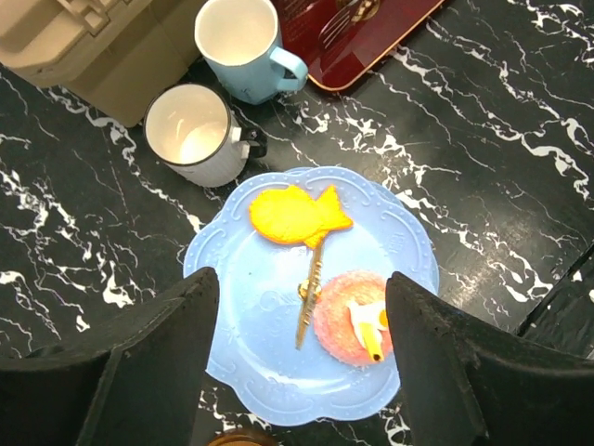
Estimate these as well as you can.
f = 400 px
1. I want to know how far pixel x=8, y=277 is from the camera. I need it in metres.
0.490 m
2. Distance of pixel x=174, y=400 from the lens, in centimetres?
10.2 cm
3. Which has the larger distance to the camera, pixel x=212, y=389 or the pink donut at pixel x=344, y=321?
pixel x=212, y=389
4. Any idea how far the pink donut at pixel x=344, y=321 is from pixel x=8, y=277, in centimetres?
46.3 cm
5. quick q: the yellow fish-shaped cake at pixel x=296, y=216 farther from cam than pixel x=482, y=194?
no
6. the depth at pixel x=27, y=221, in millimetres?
500 mm
